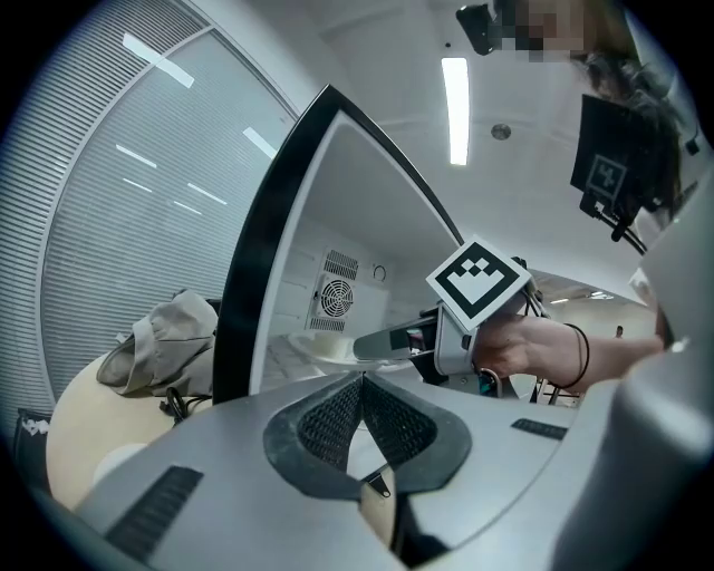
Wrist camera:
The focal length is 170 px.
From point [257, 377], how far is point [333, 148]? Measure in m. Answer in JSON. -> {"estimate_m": 0.19}
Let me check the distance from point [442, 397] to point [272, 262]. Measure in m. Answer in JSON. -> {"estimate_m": 0.11}
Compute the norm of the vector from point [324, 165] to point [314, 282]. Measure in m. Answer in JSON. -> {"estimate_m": 0.22}
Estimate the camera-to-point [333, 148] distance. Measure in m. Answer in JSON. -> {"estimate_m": 0.13}
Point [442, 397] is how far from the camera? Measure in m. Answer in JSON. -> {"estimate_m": 0.07}
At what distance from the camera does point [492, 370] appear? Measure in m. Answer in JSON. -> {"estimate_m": 0.11}
